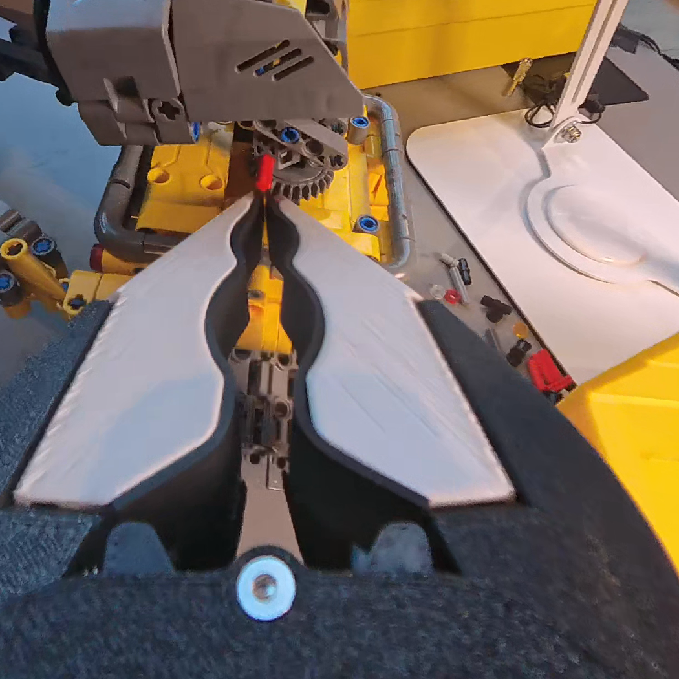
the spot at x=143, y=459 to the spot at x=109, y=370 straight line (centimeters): 2
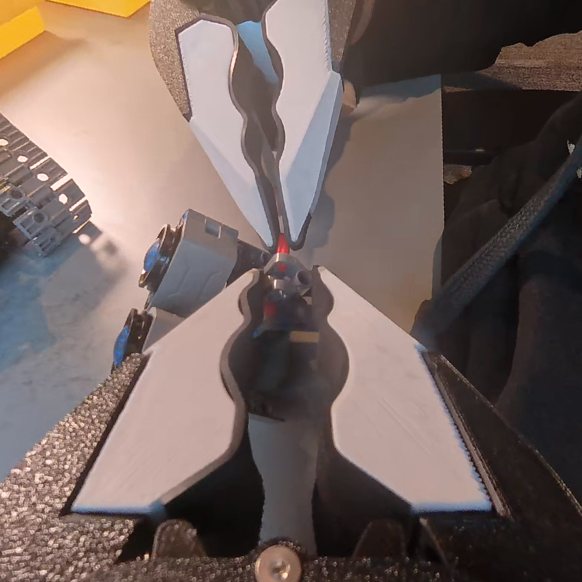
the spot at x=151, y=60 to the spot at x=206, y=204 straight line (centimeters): 18
